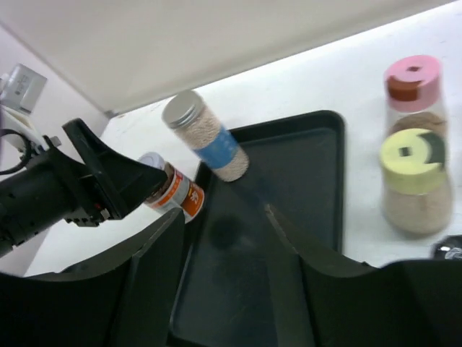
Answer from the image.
Q1. How much more must the gripper move forward for its fingers to be level with the yellow-capped bottle at (417, 191)? Tell me briefly.
A1. About 5.6 cm along the axis.

Q2. Is 10 cm more than the distance from the fingertips to the black tray at (224, 306)? (Y/N)
A2. N

Q3. By how much, and which way, is the pink-capped bottle at (413, 79) off to the side of the gripper? Tell me briefly.
A3. Close to 17.5 cm right.

Q4. Give the lateral move that would center the gripper on the yellow-capped bottle at (417, 191). Tell me briefly.
A4. Something like 15.7 cm right.

Q5. Robot, how far forward along the gripper's axis is the pink-capped bottle at (413, 79) from your fingertips? Tell me briefly.
A5. 15.6 cm forward.

